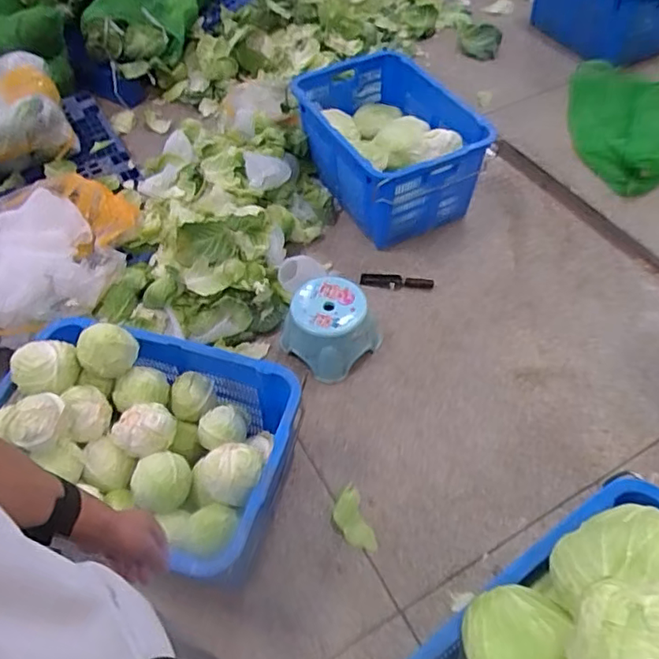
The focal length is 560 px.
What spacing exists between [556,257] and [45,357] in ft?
5.322

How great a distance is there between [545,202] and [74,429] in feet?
5.818

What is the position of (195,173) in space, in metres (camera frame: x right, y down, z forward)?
(-0.452, -0.524, 1.878)

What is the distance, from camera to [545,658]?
0.720m

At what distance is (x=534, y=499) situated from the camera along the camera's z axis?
1444 millimetres

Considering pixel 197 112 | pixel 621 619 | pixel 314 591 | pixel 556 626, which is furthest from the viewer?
pixel 197 112

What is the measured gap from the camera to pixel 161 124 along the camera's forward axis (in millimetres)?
2507

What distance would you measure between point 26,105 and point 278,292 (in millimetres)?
1107

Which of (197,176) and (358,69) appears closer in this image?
(197,176)

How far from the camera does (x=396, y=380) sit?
64.29 inches

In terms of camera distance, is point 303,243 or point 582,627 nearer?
point 582,627

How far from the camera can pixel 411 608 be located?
128.3 centimetres

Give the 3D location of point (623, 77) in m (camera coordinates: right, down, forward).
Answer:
(1.270, -1.087, 2.410)

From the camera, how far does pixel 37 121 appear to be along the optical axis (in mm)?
1919

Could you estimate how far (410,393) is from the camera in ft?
5.151

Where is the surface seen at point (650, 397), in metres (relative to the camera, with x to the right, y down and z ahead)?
(0.927, 0.197, 1.611)

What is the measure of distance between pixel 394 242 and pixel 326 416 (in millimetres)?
768

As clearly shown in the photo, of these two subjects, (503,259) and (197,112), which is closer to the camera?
(503,259)

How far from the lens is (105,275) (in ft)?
5.633

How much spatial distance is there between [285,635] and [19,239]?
1299 millimetres

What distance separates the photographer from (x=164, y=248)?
177.0 centimetres

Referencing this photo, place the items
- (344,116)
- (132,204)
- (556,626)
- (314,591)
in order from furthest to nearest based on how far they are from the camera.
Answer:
(344,116) → (132,204) → (314,591) → (556,626)

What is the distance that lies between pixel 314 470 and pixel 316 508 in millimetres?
101
